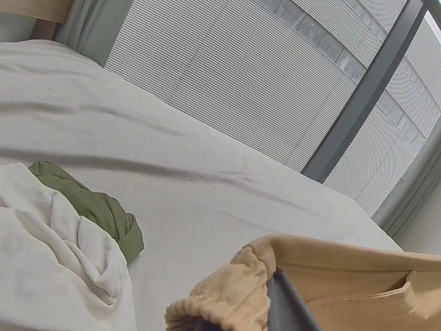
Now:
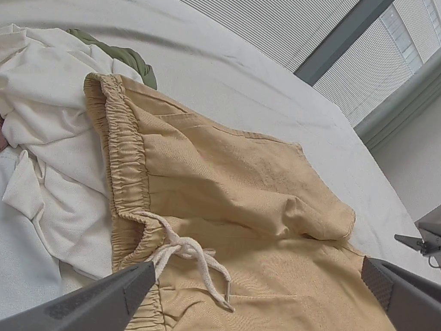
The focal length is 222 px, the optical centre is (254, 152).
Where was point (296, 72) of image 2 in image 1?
[303, 171]
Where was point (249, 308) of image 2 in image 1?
out of view
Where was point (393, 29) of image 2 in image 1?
[392, 111]
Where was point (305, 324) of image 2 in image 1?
out of view
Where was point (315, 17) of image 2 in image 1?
[315, 115]
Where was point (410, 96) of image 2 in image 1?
[421, 173]
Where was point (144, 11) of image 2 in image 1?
[137, 129]
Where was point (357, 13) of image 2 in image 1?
[354, 103]
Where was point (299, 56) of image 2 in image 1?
[304, 155]
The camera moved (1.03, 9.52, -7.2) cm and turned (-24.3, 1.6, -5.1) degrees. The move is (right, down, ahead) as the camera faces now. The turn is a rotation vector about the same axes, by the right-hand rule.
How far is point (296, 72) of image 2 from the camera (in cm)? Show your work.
In image 1: (303, 171)
Lens distortion: small
With the camera's turn undone = (303, 171) rotated by (24.3, -1.6, 5.1) degrees = (301, 78)
Parallax in y = 78 - 72 = 6 px, too small to triangulate
Estimated depth ≈ 147.3 cm
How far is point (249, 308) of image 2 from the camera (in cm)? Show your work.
In image 1: out of view, so can't triangulate
Estimated depth ≈ 20.2 cm
